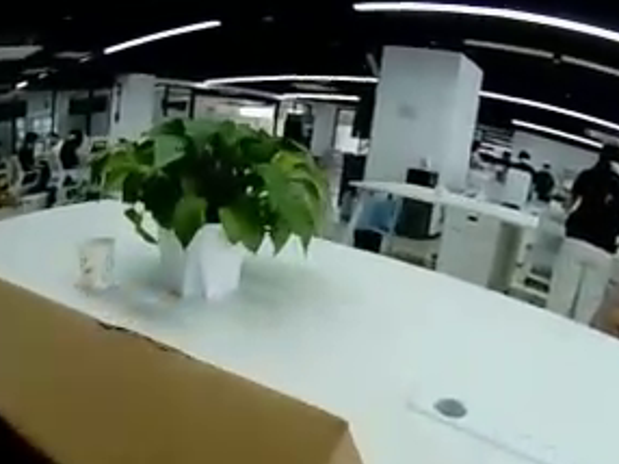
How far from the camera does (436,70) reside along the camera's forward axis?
529.1cm

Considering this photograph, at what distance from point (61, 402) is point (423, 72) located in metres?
5.844

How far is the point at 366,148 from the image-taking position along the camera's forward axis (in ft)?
19.216

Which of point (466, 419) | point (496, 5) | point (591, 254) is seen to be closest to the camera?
point (466, 419)

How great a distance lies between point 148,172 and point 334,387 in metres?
0.416

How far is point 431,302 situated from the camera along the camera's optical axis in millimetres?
855

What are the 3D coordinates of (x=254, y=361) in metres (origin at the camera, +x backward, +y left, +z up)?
(-0.542, 0.068, -0.156)

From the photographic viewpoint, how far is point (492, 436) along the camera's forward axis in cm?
42.8

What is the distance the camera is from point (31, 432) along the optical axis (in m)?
0.098

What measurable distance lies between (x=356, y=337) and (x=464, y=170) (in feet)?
17.690

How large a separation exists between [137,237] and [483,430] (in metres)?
0.965

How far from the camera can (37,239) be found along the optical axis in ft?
3.625

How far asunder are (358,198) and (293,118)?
8.069 ft

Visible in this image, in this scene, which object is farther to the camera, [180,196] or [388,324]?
[388,324]

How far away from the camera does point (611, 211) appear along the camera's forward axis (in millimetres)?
2302

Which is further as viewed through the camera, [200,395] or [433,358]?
[433,358]

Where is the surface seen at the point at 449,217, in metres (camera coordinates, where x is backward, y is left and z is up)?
(-3.173, -0.977, 0.134)

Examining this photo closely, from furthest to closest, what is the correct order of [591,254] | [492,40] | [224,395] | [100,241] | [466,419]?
1. [492,40]
2. [591,254]
3. [100,241]
4. [466,419]
5. [224,395]

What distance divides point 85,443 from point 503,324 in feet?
2.722

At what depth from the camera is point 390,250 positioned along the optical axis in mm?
4175

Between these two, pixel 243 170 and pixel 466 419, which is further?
pixel 243 170

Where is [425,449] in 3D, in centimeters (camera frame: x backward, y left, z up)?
(-39.6, -11.4, -20.6)

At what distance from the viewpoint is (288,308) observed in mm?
730
